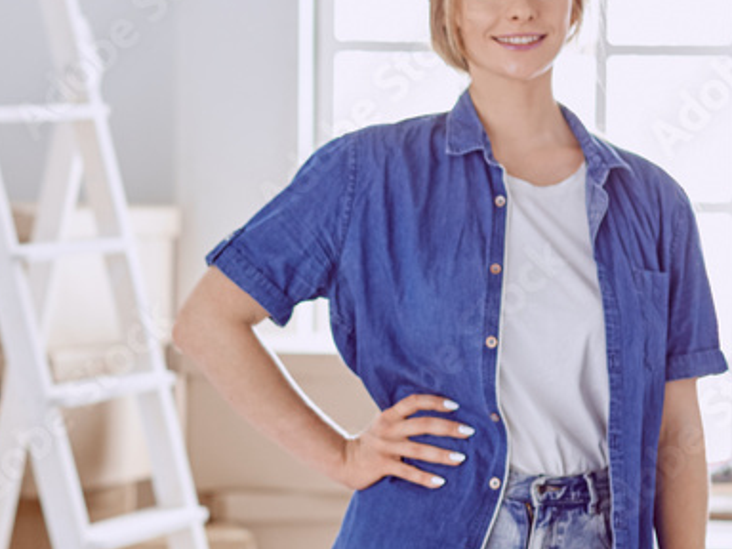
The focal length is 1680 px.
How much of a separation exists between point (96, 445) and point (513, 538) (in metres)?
1.92

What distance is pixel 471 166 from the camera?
165 cm

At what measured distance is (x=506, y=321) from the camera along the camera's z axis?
160 cm

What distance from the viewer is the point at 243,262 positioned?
1.67 metres

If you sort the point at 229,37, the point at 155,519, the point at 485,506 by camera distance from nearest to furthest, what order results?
1. the point at 485,506
2. the point at 155,519
3. the point at 229,37

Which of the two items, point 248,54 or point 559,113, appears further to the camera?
point 248,54

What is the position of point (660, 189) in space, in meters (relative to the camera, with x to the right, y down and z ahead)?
(0.29, -0.08, 1.72)

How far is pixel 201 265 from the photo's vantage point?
372cm

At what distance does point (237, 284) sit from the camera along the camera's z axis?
66.0 inches

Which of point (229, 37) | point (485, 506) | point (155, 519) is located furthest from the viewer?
point (229, 37)

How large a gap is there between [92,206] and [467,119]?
1.73m

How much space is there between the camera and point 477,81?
5.57 feet

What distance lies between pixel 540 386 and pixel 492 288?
0.33 ft

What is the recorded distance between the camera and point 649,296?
64.8 inches

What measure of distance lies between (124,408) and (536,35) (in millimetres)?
1950

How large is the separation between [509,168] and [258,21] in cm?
218

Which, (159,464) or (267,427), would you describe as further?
(159,464)

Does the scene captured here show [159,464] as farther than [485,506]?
Yes

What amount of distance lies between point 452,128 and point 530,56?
10 cm

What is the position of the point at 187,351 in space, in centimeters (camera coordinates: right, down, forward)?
(-19, 8, 174)

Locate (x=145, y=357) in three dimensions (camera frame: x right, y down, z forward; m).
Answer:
(-0.42, 0.16, 3.19)

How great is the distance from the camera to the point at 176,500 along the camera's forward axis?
3.16m

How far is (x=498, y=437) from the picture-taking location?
1566 millimetres
